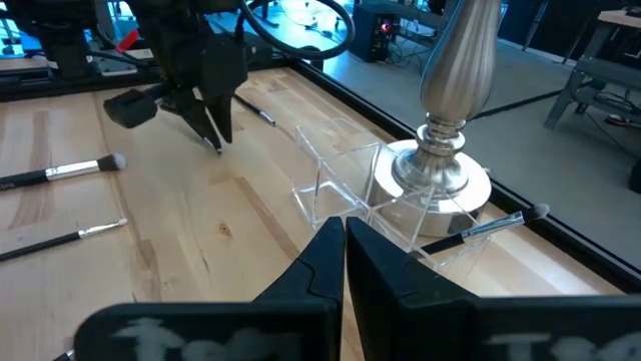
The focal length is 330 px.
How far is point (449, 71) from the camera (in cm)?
26.7
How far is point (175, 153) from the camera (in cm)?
39.3
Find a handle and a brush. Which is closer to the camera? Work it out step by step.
Handle: at (30, 178), depth ~ 32.3 cm
Brush: at (537, 211), depth ~ 20.7 cm
Depths: 20.7 < 32.3
Closer: brush
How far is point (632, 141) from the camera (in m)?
2.42
